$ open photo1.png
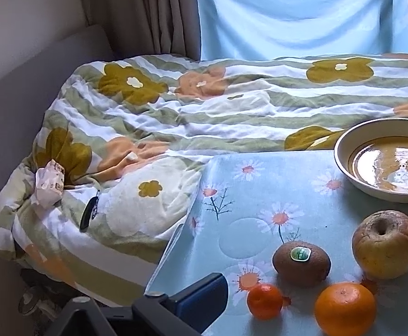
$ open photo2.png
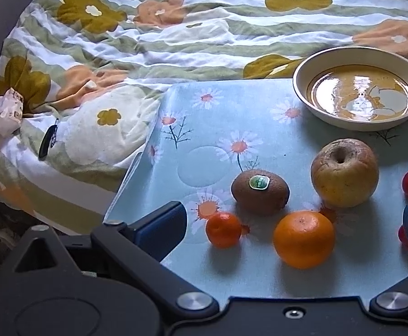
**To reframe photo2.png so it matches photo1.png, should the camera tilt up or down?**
up

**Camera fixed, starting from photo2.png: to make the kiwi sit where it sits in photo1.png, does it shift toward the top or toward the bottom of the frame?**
toward the bottom

